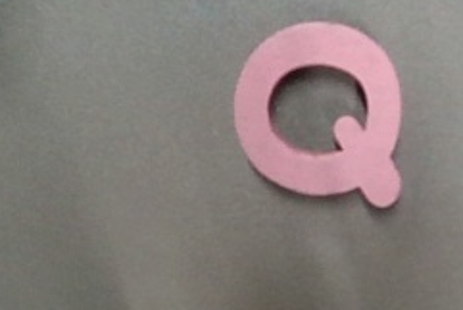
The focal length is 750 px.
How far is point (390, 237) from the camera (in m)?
0.15
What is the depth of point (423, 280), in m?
0.15
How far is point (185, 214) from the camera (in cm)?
15.4
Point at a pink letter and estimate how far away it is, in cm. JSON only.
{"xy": [364, 166], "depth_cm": 14.3}
